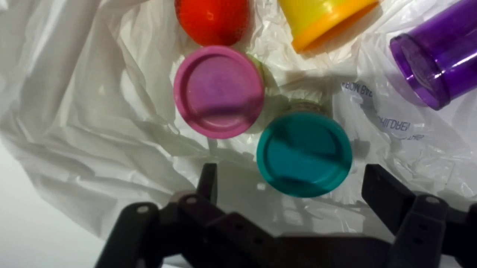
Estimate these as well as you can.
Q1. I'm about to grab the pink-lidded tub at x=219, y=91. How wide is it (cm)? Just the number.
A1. 5.0

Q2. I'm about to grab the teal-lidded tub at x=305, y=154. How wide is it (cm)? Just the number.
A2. 5.0

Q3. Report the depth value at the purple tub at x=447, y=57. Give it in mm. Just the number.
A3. 129

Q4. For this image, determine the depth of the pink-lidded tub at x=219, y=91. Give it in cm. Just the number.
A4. 15.1

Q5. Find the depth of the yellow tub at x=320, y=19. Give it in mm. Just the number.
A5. 131

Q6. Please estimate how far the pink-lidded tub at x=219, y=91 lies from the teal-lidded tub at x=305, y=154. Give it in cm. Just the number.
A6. 5.9

